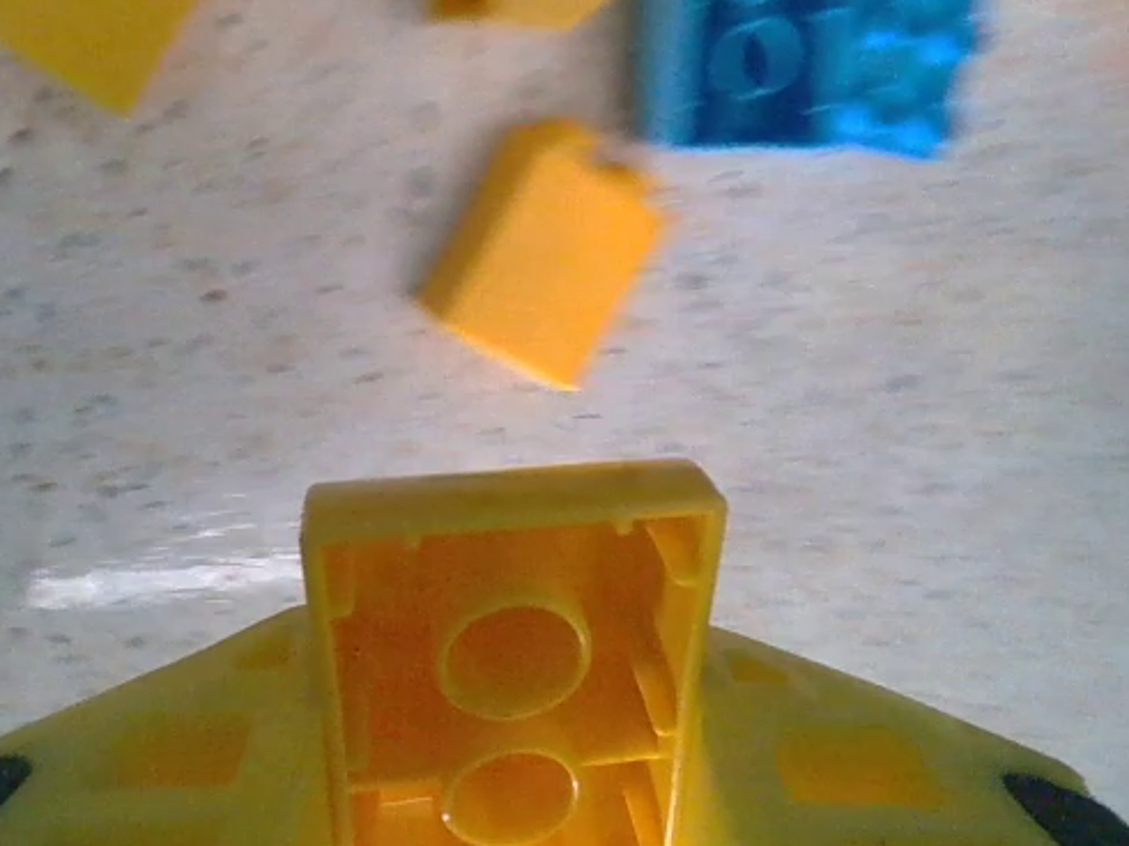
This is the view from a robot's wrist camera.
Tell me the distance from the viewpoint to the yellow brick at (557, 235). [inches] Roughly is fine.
6 in

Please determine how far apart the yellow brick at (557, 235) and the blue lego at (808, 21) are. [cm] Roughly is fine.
6 cm

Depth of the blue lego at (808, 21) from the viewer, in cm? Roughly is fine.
16 cm

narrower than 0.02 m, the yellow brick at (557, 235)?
No

